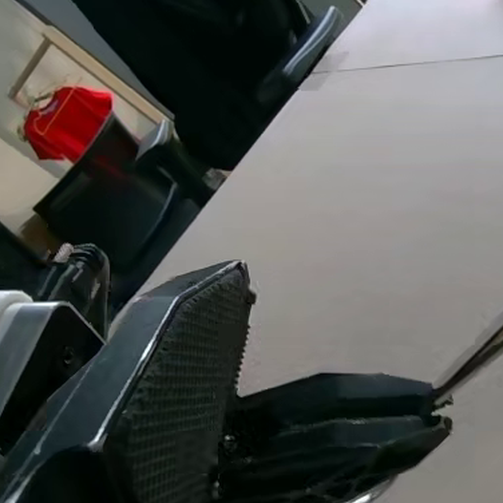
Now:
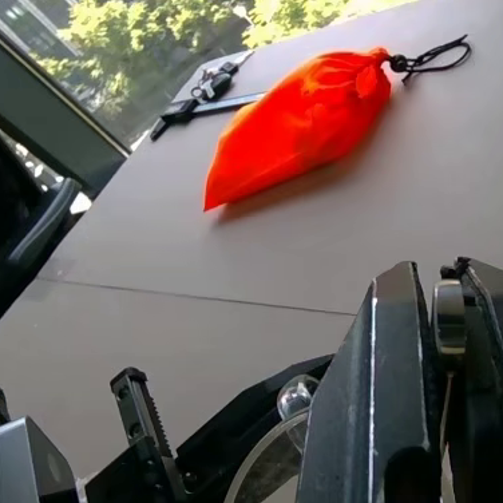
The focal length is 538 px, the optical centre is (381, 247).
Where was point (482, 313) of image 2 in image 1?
on the gripper
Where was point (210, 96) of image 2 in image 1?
out of view
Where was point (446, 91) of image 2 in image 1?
out of view
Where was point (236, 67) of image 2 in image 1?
out of view
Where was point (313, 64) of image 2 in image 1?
out of view
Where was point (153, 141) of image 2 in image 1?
out of view
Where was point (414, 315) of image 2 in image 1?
on the gripper
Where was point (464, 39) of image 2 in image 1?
out of view
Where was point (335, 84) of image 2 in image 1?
out of view
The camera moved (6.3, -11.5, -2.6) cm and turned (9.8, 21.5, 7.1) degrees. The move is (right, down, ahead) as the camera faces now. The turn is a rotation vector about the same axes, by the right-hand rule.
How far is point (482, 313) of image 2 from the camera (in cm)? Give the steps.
Match in image 1: it moves with the camera, so can't triangulate
Depth ≈ 7.6 cm
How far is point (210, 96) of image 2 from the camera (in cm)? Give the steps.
Match in image 1: out of view, so can't triangulate
Depth ≈ 68.4 cm
